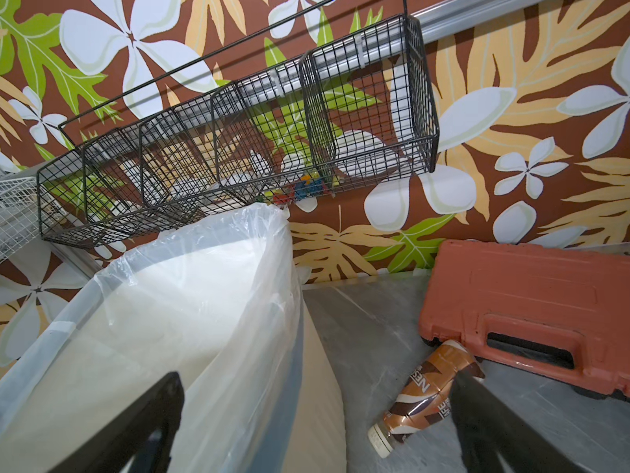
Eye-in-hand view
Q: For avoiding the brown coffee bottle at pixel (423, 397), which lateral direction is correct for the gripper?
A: left
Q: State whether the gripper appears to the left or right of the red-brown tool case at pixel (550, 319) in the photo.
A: left
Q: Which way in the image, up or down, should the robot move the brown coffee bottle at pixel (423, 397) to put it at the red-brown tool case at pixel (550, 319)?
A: up
